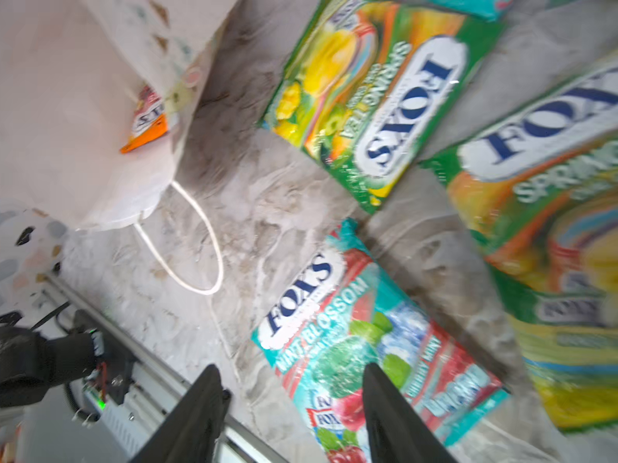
Q1. between the point at (52, 94) and the point at (462, 74) which is further from camera
A1. the point at (52, 94)

Q2. Is distance camera to the point at (444, 215) smaller than 8 cm?
A2. no

Q3. Report the depth difference of the point at (152, 299) with respect to the point at (595, 286). (in cm) No need to be exact.
A3. 21 cm

Q4. How far away from the viewer does the point at (447, 213) sit (cm)? No need to be exact.
A4. 19 cm

